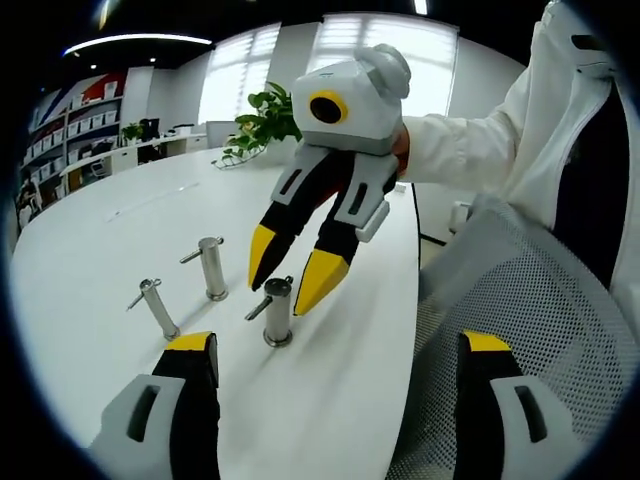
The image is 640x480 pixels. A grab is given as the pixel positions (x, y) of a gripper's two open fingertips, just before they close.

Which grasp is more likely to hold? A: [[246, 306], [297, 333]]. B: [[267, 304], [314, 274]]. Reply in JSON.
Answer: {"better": "A", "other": "finger_hits_object"}

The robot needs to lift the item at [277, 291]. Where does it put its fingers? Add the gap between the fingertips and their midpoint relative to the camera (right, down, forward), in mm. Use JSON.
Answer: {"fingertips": [[252, 305], [296, 331]], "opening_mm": 43, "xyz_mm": [-47, 58, 153]}

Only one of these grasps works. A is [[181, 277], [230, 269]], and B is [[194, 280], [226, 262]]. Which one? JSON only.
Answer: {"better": "A", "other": "too_narrow"}

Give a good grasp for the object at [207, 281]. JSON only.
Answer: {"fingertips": [[192, 269], [230, 272]]}

